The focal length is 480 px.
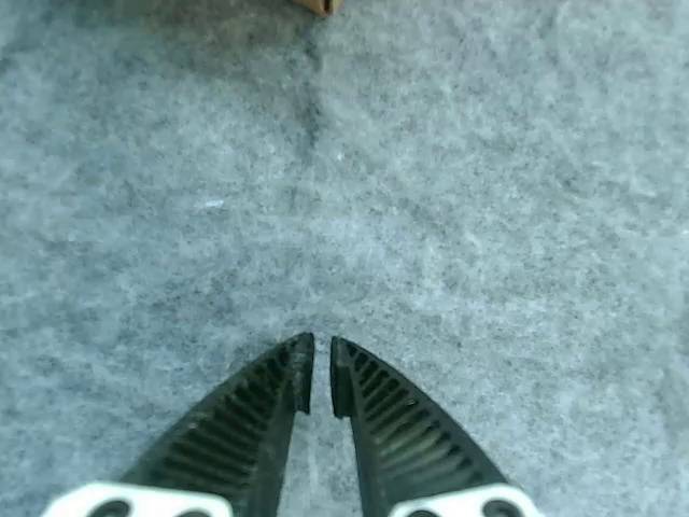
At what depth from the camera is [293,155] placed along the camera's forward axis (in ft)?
0.453

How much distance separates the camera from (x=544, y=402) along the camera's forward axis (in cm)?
13.8

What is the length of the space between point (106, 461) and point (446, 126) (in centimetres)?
12.9

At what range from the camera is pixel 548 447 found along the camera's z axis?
0.136m

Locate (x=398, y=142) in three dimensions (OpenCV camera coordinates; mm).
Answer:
(12, -34, 141)

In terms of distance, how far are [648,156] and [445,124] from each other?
0.064 metres

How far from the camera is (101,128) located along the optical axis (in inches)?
5.30

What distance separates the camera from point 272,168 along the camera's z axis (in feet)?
0.450

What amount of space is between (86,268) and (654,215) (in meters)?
0.162

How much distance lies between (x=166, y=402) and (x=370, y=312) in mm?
58

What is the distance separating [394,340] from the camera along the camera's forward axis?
135 millimetres

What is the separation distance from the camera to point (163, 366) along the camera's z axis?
0.127 metres

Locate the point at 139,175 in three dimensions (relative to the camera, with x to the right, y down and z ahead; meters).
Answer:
(-0.060, -0.023, 0.134)

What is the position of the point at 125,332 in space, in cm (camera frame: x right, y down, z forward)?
(-6.1, 1.9, 12.8)

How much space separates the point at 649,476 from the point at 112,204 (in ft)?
0.550

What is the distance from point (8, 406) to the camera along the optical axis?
12.3cm

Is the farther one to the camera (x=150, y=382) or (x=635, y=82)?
(x=635, y=82)

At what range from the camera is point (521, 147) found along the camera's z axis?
145 millimetres

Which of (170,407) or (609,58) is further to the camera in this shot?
(609,58)

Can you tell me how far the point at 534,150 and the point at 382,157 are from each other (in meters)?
0.046
